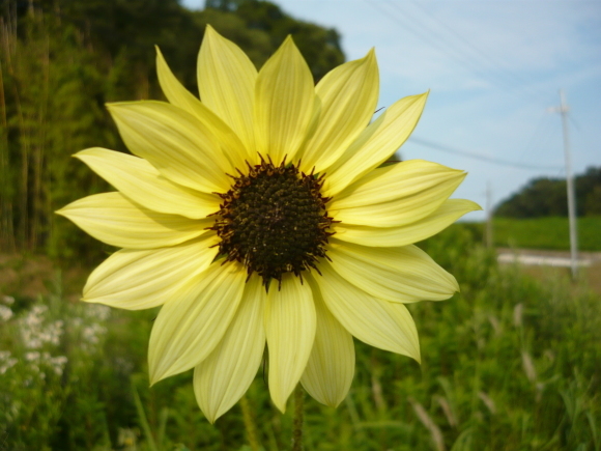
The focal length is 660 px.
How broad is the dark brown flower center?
44 millimeters.

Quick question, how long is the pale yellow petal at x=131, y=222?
51 millimeters.

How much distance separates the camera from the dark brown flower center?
226 millimeters.

